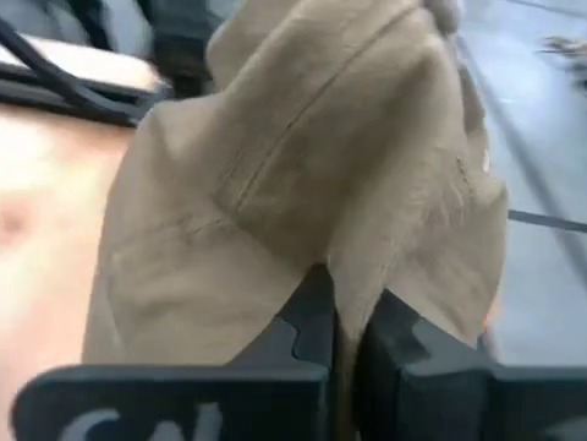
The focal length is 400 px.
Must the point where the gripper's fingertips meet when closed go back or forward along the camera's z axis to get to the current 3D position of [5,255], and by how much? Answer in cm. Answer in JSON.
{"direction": "forward", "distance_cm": 28.6}

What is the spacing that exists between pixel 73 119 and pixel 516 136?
101.98 inches

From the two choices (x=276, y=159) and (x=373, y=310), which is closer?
(x=373, y=310)

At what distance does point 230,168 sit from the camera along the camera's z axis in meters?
0.118

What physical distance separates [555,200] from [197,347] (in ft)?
7.984

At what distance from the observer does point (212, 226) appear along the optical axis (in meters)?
0.126

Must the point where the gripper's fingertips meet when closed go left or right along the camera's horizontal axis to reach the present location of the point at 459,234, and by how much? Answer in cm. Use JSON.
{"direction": "right", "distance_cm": 4.1}

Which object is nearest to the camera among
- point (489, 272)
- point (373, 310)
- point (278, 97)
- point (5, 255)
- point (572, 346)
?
point (373, 310)

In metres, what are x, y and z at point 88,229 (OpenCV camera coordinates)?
(-0.227, 0.010, 0.436)

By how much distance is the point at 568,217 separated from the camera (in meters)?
2.018

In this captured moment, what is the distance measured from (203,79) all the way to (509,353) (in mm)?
1448

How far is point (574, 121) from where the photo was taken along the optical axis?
9.033ft

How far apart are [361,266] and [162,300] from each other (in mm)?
67

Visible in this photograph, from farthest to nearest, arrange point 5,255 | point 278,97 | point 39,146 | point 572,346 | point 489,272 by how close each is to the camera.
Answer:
point 572,346 > point 39,146 > point 5,255 > point 489,272 > point 278,97

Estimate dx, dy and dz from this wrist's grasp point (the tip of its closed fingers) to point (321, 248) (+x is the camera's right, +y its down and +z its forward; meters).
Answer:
(-0.001, -0.010, 0.010)

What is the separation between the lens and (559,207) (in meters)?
2.061

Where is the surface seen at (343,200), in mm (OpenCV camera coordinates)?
(14, -6, 111)

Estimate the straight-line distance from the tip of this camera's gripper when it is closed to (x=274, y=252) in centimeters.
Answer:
2.2

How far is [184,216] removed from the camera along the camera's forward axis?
0.424ft

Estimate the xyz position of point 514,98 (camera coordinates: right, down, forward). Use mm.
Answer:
(1577, -870, 2831)

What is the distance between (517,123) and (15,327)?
9.537 feet

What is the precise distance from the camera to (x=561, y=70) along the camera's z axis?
337.3 centimetres

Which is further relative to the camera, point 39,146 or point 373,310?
point 39,146

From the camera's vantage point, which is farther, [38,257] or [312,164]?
[38,257]

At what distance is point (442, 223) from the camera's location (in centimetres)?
11.4

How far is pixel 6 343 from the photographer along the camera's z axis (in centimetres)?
34.1

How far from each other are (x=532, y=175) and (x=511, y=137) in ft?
1.151
